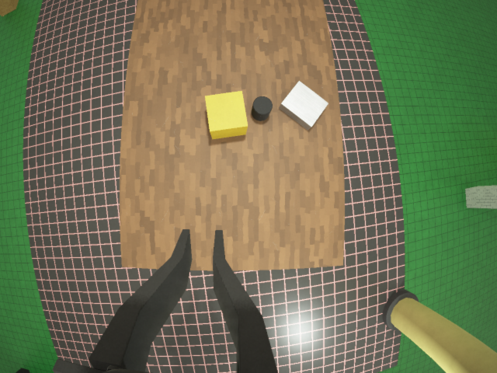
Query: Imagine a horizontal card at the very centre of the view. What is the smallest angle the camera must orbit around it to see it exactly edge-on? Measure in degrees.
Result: 86
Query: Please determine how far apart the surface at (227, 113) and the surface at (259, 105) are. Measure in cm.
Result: 6.2
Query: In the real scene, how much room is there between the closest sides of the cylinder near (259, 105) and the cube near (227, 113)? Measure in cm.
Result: 1.6
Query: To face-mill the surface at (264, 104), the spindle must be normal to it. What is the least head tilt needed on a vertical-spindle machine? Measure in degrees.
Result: 0
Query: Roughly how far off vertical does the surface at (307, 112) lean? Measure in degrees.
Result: 90
